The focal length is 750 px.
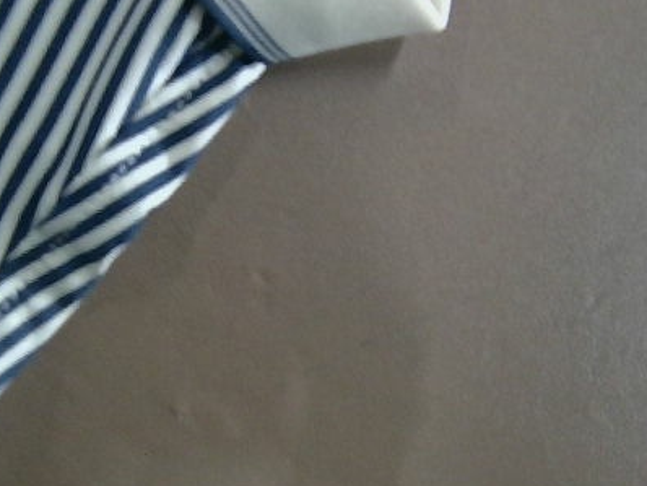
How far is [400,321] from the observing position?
189 mm

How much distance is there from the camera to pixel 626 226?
0.208m

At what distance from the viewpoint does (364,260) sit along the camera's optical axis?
186mm

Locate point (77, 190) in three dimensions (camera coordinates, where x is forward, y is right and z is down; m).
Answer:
(0.159, -0.053, -0.011)

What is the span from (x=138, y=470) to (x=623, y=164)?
0.147 m

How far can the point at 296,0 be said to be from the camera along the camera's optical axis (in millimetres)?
169

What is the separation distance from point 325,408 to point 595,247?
84mm

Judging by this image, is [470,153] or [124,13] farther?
[470,153]

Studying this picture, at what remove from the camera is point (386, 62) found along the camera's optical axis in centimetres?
18.5

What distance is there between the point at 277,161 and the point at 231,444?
6.8cm

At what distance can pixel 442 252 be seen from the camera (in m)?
0.192

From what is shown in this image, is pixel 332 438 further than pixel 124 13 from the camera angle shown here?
Yes

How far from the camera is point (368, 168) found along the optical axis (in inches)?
7.28

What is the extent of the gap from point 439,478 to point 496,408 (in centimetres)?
2.3

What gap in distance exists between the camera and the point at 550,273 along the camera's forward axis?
201 millimetres

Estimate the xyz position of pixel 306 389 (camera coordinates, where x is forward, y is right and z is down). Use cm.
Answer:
(18.2, -0.4, 3.6)

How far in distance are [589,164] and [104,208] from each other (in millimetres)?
125

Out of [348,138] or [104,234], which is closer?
[104,234]

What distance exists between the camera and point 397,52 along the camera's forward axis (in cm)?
18.6

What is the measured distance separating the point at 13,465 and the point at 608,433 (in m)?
0.154

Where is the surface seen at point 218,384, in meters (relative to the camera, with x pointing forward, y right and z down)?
(0.176, -0.025, 0.034)
